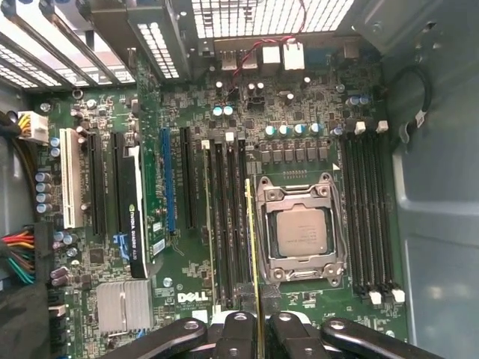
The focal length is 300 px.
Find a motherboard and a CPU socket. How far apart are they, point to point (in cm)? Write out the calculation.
Motherboard: at (174, 185), depth ≈ 26.7 cm
CPU socket: at (298, 226), depth ≈ 26.1 cm
Offset in the image plane ≈ 11.6 cm
Depth offset = 26.7 - 26.1 = 0.6 cm
Distance = √(offset in the image plane² + depth offset²) = √(11.6² + 0.6²) = 11.6 cm
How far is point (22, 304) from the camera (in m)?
0.209
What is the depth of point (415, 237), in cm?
24.9
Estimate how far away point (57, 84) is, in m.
0.254
